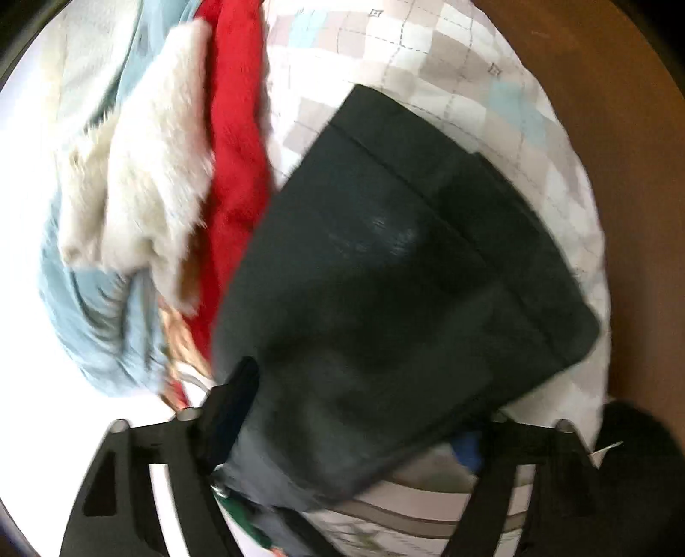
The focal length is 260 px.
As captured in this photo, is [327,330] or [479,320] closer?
[479,320]

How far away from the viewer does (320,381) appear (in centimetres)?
11.1

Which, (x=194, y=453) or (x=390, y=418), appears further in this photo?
(x=390, y=418)

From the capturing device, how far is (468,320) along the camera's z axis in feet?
0.25

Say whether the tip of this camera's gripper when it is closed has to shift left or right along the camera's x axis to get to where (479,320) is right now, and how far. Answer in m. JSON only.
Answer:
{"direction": "right", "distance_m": 0.044}

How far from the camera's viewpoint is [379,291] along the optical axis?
3.65 inches

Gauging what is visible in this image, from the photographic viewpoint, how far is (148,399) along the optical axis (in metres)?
1.02

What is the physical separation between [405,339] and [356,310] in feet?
0.07

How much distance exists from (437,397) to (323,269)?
0.215ft

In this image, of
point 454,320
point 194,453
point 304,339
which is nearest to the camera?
point 194,453

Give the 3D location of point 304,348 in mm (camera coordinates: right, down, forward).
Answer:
(-15, 24, 115)

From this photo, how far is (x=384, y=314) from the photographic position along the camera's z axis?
0.301 ft

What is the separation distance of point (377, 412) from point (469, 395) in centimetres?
3.7

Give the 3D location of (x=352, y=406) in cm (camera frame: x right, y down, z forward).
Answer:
(0.7, 4.7, 10.2)

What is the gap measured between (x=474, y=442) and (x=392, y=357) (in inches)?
1.76

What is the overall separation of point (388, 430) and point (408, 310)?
0.163 ft

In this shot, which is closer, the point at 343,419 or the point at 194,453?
the point at 194,453

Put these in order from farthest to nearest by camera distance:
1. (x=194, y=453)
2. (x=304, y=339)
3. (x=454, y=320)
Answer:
1. (x=304, y=339)
2. (x=454, y=320)
3. (x=194, y=453)

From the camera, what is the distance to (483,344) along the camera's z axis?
0.07 metres

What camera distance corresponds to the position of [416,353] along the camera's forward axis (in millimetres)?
86

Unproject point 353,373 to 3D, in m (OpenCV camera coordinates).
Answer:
(0.006, 0.031, 0.099)

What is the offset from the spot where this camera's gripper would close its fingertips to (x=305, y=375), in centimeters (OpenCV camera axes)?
(-1.5, 0.0, -1.4)

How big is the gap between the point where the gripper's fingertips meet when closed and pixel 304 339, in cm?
2.7

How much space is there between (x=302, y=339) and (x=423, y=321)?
0.06 metres

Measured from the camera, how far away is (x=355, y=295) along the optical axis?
0.10 meters

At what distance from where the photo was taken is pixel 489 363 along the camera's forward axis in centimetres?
7.4
